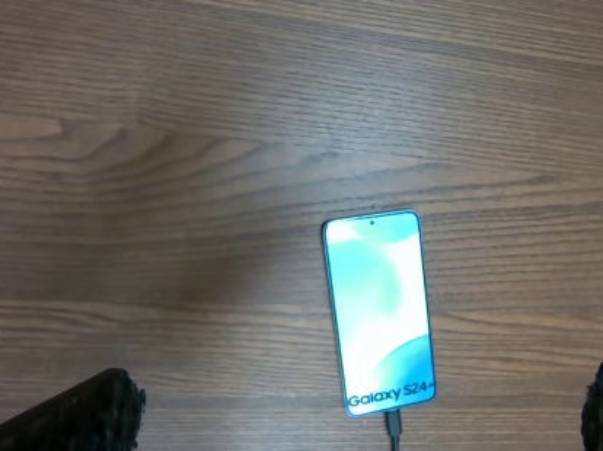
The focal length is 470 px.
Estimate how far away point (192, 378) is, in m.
0.354
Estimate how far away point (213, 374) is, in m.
0.357
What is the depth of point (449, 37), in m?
0.364
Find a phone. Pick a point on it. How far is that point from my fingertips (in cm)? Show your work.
Where the fingertips would meet: at (362, 396), depth ≈ 9.5 cm
Phone: at (372, 242), depth ≈ 36.0 cm
Ahead = object depth − fingertip depth = 36.0 − 9.5 = 26.5 cm
Right of the fingertips ≈ 0.5 cm
Down from the fingertips ≈ -2.4 cm
Distance = √(ahead² + right² + down²) = √(26.5² + 0.5² + (-2.4)²) = 26.6 cm
